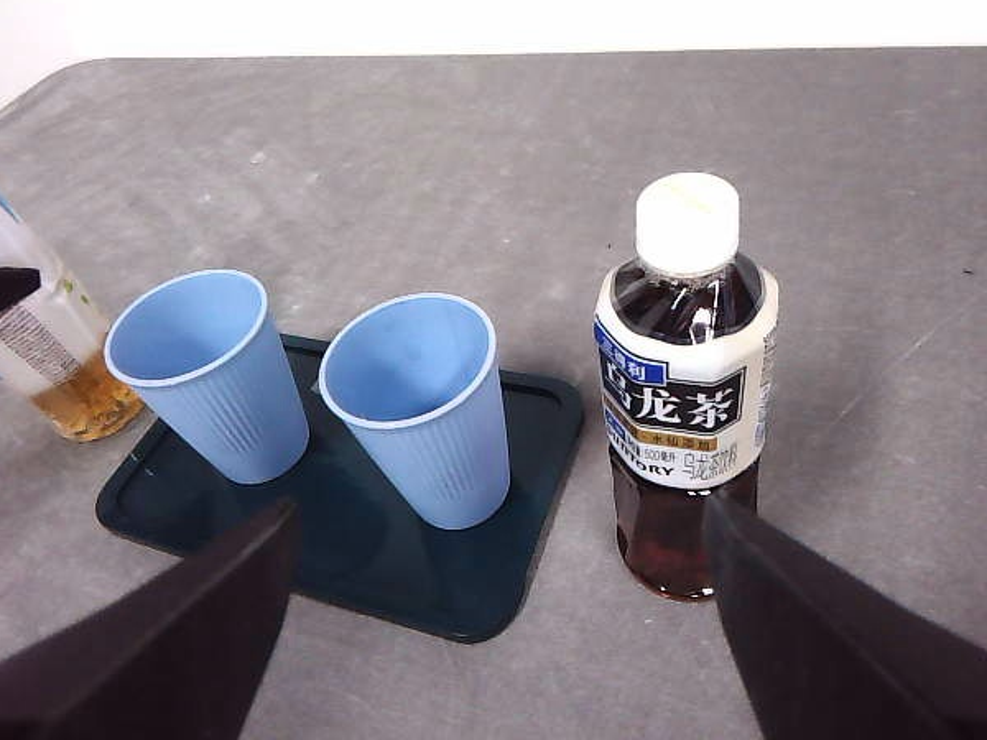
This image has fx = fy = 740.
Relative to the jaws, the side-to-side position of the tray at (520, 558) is 1.0 cm to the right.
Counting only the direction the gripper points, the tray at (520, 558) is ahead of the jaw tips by 20.2 cm.
